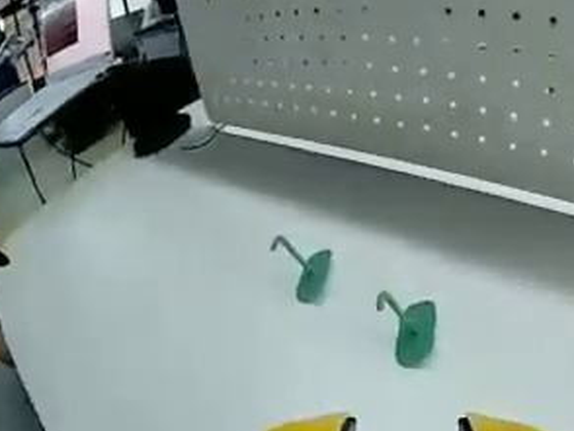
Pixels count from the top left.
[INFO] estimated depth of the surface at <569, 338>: 19.3 centimetres
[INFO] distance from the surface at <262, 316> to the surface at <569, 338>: 20.0 centimetres
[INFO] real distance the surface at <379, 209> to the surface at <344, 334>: 12.9 centimetres
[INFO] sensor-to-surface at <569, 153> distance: 24.7 centimetres
